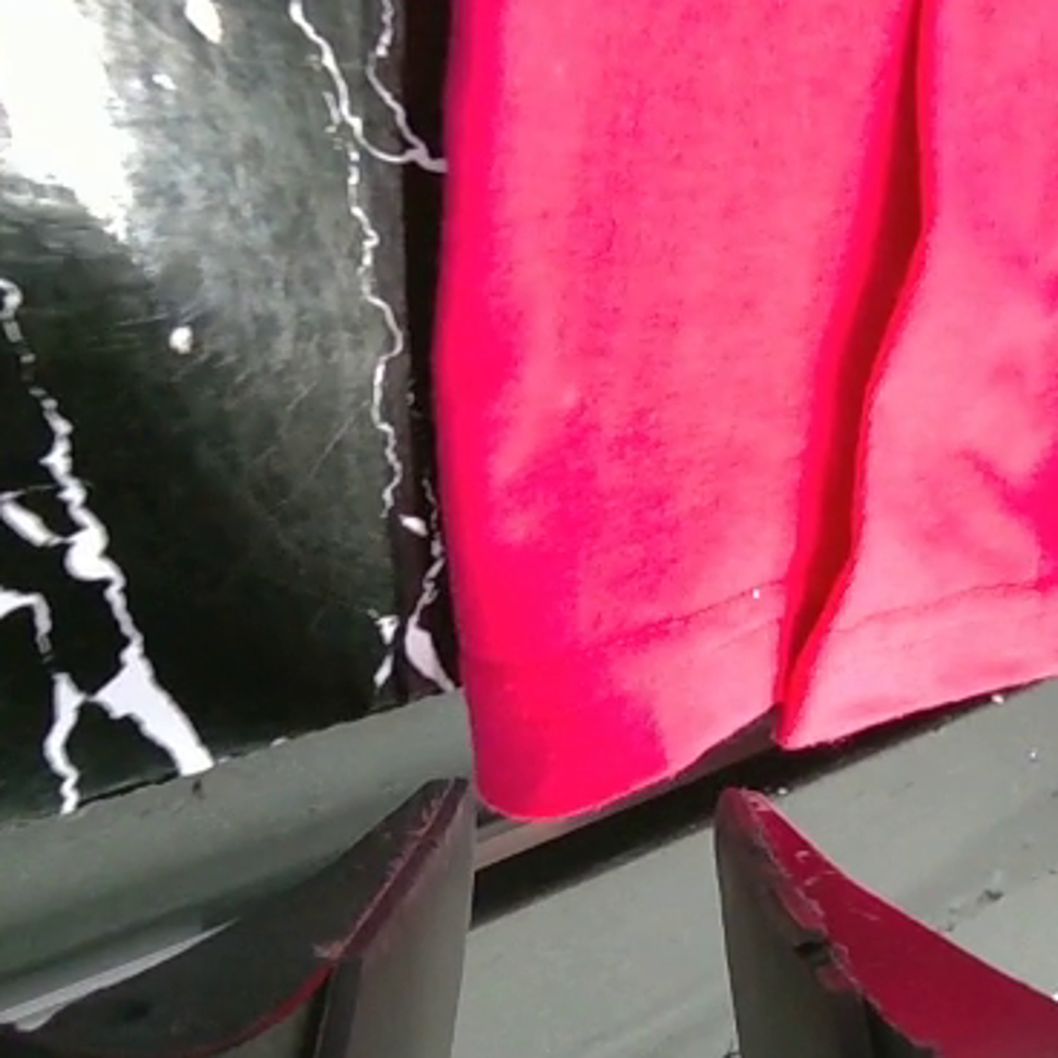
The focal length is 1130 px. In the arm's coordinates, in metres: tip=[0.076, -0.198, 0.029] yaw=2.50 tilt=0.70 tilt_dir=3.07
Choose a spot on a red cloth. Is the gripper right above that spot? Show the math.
Red cloth: at (849, 265)
Spot straight below the gripper: (567, 788)
Offset right in the picture ≈ 0.053 m
Offset up in the picture ≈ 0.063 m
Picture right, in the arm's axes = (cos(yaw), sin(yaw)) = (cos(2.50), sin(2.50)) = (-0.801, 0.598)
Picture up, in the arm's axes = (-sin(yaw), cos(yaw)) = (-0.598, -0.801)
Move = offset right × picture right + offset up × picture up = 0.053 × (-0.801, 0.598) + 0.063 × (-0.598, -0.801) = (-0.080, -0.019) m
Goal = tip + move = (0.076, -0.198) + (-0.080, -0.019) = (-0.004, -0.217) m
Distance to move = √((-0.080)² + (-0.019)²) = 0.082 m
Lined up (within 0.02 m)? 0.082 ≥ 0.02, so no
